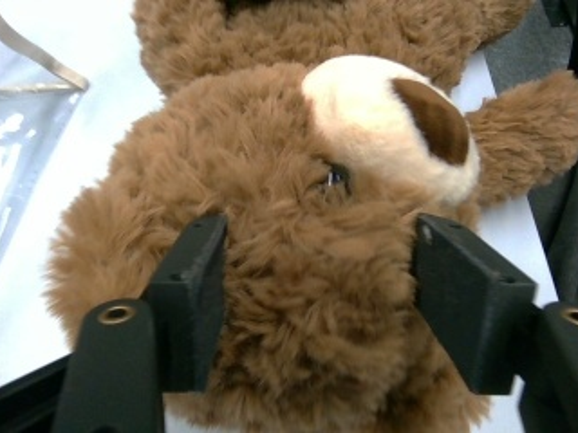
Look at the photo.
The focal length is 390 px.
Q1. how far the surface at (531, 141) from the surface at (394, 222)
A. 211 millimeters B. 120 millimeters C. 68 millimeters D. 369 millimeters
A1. B.

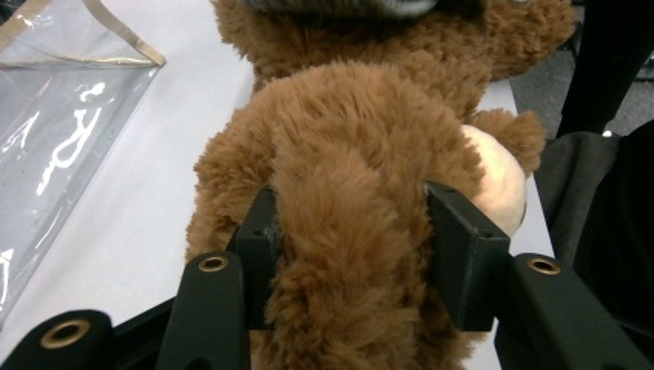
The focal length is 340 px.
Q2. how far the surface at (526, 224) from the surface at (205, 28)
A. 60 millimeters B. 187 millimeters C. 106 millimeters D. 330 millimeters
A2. D.

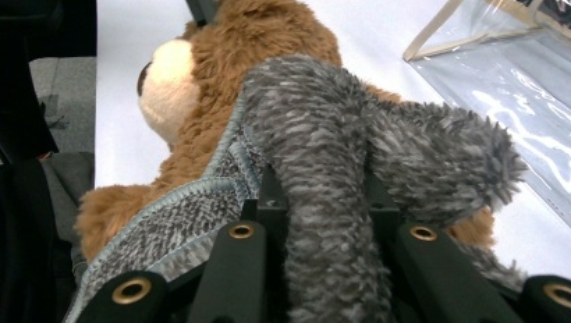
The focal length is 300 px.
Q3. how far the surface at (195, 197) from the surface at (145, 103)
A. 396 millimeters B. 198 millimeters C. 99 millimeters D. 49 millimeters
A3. C.

